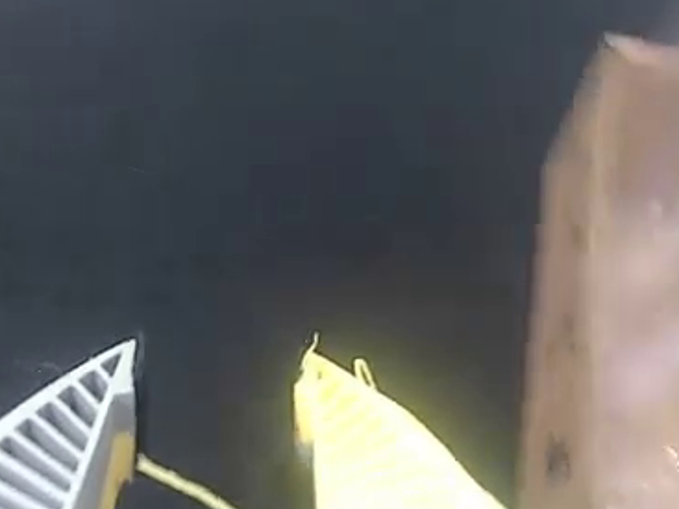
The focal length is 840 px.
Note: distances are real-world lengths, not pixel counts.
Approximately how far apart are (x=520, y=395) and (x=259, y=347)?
69 mm

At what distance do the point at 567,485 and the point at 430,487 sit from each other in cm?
9.1

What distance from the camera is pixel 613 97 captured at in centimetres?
24.2

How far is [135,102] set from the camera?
279 millimetres

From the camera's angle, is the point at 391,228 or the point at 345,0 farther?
the point at 345,0

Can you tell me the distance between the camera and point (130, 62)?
291 millimetres

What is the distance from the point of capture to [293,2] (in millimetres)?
327

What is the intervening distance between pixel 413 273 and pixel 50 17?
16.7 cm

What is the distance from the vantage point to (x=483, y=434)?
0.22 m

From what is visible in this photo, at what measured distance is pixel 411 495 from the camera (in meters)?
0.10

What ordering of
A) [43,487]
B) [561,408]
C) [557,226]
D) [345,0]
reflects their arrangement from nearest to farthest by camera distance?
[43,487], [561,408], [557,226], [345,0]

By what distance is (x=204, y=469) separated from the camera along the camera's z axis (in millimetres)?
203

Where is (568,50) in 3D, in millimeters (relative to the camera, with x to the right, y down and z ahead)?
(86, -77, 330)

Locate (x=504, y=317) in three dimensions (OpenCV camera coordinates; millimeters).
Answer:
(46, 17, 246)

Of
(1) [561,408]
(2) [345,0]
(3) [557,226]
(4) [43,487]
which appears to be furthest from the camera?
(2) [345,0]

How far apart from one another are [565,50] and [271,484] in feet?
0.68

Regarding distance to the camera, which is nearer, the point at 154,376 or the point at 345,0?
the point at 154,376

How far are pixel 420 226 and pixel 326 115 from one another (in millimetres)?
55

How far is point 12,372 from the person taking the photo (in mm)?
211

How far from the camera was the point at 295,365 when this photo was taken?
226mm

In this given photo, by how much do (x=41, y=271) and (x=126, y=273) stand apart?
0.079ft

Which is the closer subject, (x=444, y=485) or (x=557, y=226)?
(x=444, y=485)

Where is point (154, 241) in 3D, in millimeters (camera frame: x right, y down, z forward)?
(-54, -4, 244)
